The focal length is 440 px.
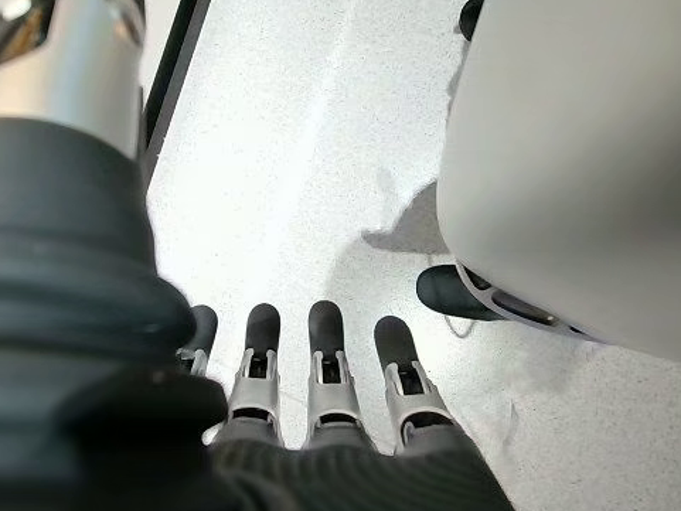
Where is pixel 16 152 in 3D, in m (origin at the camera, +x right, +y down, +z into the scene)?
(-0.042, -0.013, 0.053)

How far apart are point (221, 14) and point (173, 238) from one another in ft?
1.231

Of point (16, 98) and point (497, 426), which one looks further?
point (497, 426)

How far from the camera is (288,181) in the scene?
2.191ft

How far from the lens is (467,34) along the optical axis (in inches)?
24.98

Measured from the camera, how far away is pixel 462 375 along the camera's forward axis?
606 mm

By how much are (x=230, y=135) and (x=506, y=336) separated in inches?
19.08

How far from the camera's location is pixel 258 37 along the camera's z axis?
0.688 m

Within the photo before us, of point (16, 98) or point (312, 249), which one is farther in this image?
point (312, 249)

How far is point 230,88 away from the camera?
689 millimetres

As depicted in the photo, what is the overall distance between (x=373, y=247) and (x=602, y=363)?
294 mm

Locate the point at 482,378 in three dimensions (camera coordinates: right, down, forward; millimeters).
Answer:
(174, 152, 602)

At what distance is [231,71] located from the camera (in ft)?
2.264

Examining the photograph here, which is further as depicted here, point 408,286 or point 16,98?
point 408,286

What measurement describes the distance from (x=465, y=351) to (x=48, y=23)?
0.603 metres

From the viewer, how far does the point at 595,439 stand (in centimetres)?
58.1

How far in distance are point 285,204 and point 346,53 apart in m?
0.247

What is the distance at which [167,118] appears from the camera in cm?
69.2

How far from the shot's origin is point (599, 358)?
1.924 feet

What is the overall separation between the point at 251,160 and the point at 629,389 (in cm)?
56.1

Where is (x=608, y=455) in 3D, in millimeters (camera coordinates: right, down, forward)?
(299, 225, 579)
